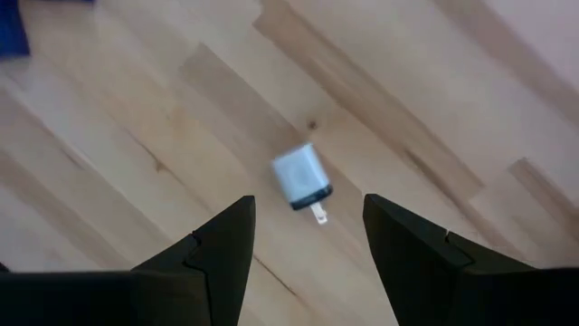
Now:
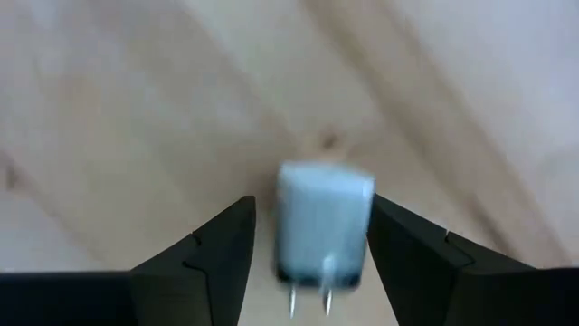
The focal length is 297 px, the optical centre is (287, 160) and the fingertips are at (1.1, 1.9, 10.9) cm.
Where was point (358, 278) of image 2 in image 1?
[331, 188]
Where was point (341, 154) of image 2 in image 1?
[320, 131]
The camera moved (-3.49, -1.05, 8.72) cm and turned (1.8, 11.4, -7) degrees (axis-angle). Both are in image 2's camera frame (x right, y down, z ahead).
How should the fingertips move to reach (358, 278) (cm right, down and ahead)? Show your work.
In image 1: (331, 188)
Lens distortion: small
Corrected for the turn = (331, 188) rotated by (-1.8, -11.4, 7) degrees = (267, 199)
Shift in x = 267 − 358 = -91 px
Pixels from centre = 267 − 287 = -20 px
Depth = (focal length × move right − pixels from centre × move ahead) / shift = (297 × (-3.49) − (-20) × 8.72) / (-91) = (-1036.53 − (-174.4)) / (-91) = -862.13 / (-91) = 9.5 cm
Right of the camera = (x − centre x) × depth / focal length = (358 − 287) × 9.5 / 297 = 2.3 cm
Down from the camera = (y − centre y) × depth / focal length = (278 − 160) × 9.5 / 297 = 3.8 cm
From the fingertips = (right, down, depth) − fingertips = (2.3, 3.8, 9.5) − (1.1, 1.9, 10.9) = (1.2, 1.9, -1.4) cm
Between the fingers? maybe
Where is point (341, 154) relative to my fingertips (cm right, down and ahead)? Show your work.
In image 1: (320, 131)
Lens distortion: small
Corrected for the turn = (320, 131) rotated by (-1.8, -11.4, 7) degrees = (264, 141)
Shift in x = 264 − 341 = -77 px
Pixels from centre = 264 − 287 = -23 px
Depth = (focal length × move right − pixels from centre × move ahead) / shift = (297 × (-3.49) − (-23) × 8.72) / (-77) = (-1036.53 − (-200.56)) / (-77) = -835.97 / (-77) = 10.9 cm
Right of the camera = (x − centre x) × depth / focal length = (341 − 287) × 10.9 / 297 = 2.0 cm
Down from the camera = (y − centre y) × depth / focal length = (154 − 160) × 10.9 / 297 = -0.2 cm
From the fingertips = (right, down, depth) − fingertips = (2.0, -0.2, 10.9) − (1.1, 1.9, 10.9) = (0.9, -2.1, 0.0) cm
Between the fingers? no
